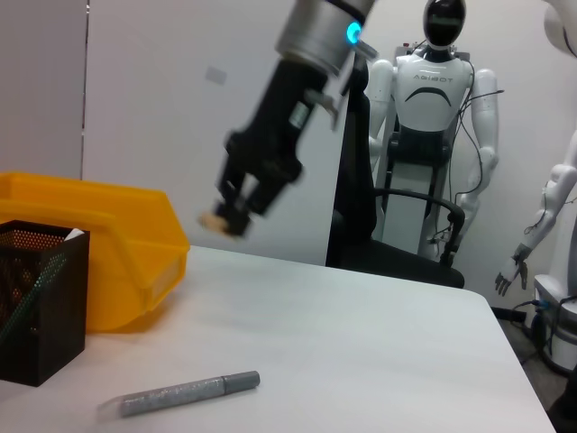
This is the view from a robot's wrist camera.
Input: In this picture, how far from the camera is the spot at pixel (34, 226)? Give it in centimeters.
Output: It's roughly 47.8 centimeters from the lens.
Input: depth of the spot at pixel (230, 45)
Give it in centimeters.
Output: 81.0 centimeters.
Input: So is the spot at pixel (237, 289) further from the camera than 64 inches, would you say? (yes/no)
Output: no
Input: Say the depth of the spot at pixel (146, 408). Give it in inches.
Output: 16.0 inches, roughly.
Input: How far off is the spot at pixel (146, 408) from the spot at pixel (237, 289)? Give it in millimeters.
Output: Around 290 millimeters.
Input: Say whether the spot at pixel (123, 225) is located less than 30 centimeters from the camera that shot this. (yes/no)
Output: no
